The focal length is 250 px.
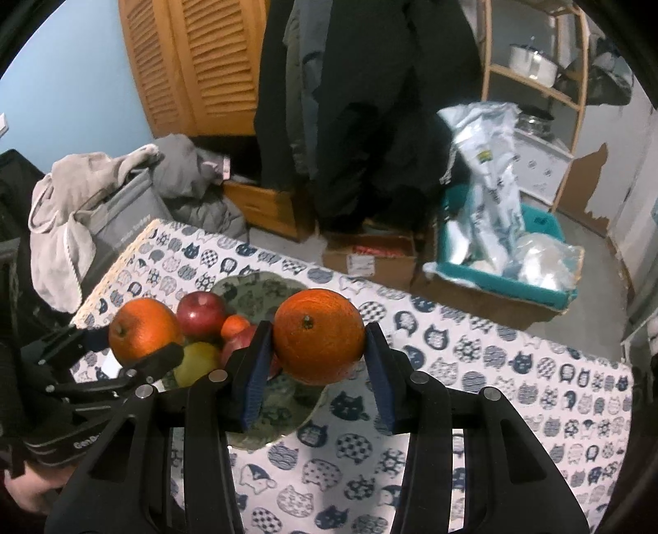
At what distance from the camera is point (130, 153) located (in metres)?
0.56

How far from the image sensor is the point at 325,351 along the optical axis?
0.320 feet

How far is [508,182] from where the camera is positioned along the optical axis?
1.437ft

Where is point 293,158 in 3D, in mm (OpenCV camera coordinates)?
(-61, -259, 572)

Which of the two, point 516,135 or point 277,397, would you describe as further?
point 516,135

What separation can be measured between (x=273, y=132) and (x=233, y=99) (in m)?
0.23

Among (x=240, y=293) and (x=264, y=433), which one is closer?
(x=264, y=433)

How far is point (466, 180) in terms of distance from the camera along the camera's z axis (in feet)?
1.77

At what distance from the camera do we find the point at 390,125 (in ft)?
1.47

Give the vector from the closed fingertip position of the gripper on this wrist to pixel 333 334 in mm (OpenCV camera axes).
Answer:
(5, -9, -30)

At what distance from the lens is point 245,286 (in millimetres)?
398

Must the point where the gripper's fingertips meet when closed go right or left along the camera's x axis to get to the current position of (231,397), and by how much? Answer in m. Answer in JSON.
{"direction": "left", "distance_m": 0.028}

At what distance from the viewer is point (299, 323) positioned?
0.329 ft

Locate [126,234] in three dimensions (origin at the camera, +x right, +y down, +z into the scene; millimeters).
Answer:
(-465, -75, 483)

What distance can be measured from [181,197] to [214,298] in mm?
614

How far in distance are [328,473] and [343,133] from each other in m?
0.52

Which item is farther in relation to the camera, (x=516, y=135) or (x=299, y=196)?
(x=299, y=196)

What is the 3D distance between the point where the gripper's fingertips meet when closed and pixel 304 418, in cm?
19.7

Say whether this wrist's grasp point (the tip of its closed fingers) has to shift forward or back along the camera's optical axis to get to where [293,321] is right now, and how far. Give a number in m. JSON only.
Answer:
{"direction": "back", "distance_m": 0.027}

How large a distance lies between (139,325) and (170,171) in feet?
2.37

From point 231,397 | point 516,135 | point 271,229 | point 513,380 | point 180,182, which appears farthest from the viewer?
point 271,229

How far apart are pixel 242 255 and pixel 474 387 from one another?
16.65 inches

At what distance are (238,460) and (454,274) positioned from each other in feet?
1.51

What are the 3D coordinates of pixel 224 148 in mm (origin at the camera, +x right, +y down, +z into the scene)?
(-383, -482, 915)

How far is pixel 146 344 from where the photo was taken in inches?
5.42

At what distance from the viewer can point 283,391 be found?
0.29 meters

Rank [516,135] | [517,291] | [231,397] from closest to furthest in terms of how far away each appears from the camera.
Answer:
[231,397], [517,291], [516,135]
